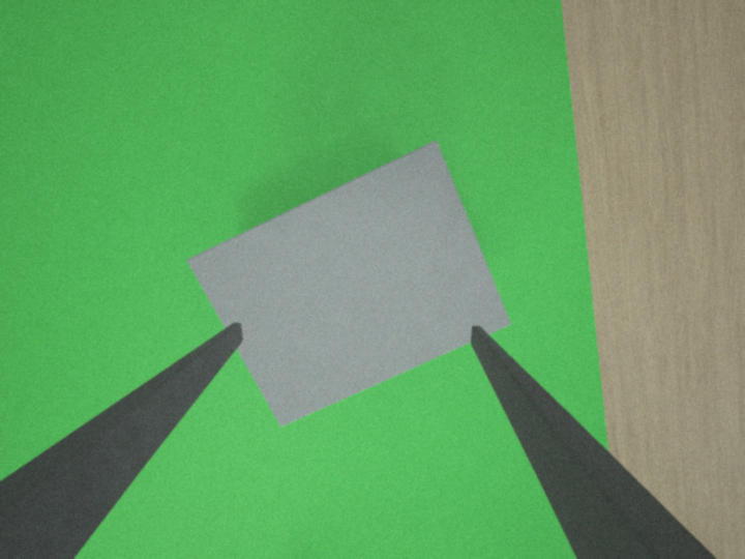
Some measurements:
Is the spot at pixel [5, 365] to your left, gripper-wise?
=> yes
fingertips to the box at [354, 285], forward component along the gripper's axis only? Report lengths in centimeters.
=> Still 7.7 cm.
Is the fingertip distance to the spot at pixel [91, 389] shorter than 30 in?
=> yes
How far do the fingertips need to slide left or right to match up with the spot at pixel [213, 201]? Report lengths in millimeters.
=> Close to 136 mm left.
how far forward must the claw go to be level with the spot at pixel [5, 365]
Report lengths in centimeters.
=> The spot at pixel [5, 365]: 14.8 cm.
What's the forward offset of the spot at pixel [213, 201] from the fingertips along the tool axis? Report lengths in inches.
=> Approximately 6.8 in.
